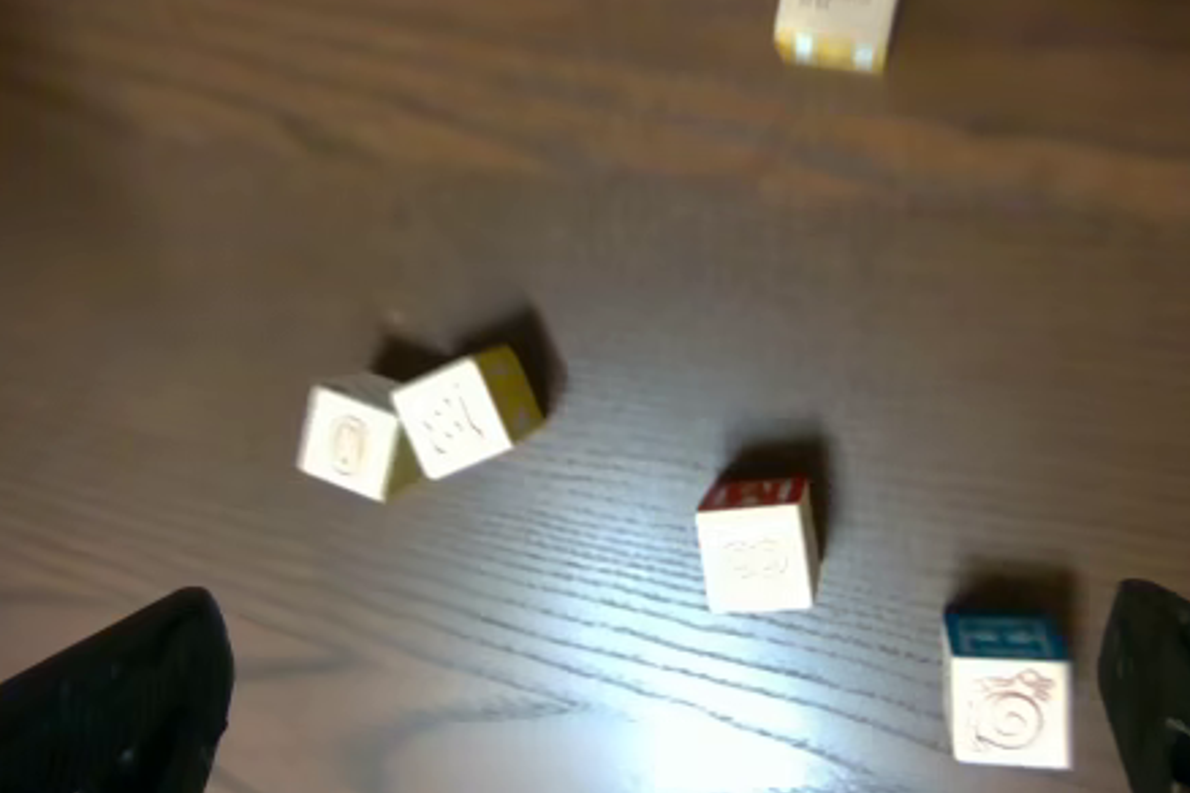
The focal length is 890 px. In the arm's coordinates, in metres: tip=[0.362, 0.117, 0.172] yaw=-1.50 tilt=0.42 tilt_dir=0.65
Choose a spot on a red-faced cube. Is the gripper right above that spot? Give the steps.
Red-faced cube: pixel (753, 514)
Spot straight below the gripper: (790, 407)
Gap right in the image: about -0.007 m
Gap up in the image: about -0.027 m
Image right, in the arm's axes = (cos(yaw), sin(yaw)) = (cos(-1.50), sin(-1.50)) = (0.071, -0.997)
Image up, in the arm's axes = (-sin(yaw), cos(yaw)) = (0.997, 0.071)
Move = gap right * image right + gap up * image up = -0.007 * (0.071, -0.997) + (-0.027) * (0.997, 0.071) = (-0.027, 0.005) m
New position = tip + move = (0.362, 0.117) + (-0.027, 0.005) = (0.335, 0.122) m
Distance to move = sqrt((-0.027)^2 + 0.005^2) = 0.027 m
Lined up (within 0.02 m)? 0.027 >= 0.02, so no
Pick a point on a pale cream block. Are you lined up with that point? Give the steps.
Pale cream block: pixel (357, 452)
Spot straight below the gripper: (790, 407)
Gap right in the image: about -0.132 m
Gap up in the image: about -0.017 m
Image right, in the arm's axes = (cos(yaw), sin(yaw)) = (cos(-1.50), sin(-1.50)) = (0.071, -0.997)
Image up, in the arm's axes = (-sin(yaw), cos(yaw)) = (0.997, 0.071)
Move = gap right * image right + gap up * image up = -0.132 * (0.071, -0.997) + (-0.017) * (0.997, 0.071) = (-0.026, 0.130) m
New position = tip + move = (0.362, 0.117) + (-0.026, 0.130) = (0.336, 0.247) m
Distance to move = sqrt((-0.026)^2 + 0.130^2) = 0.133 m
Lined up (within 0.02 m)? 0.133 >= 0.02, so no
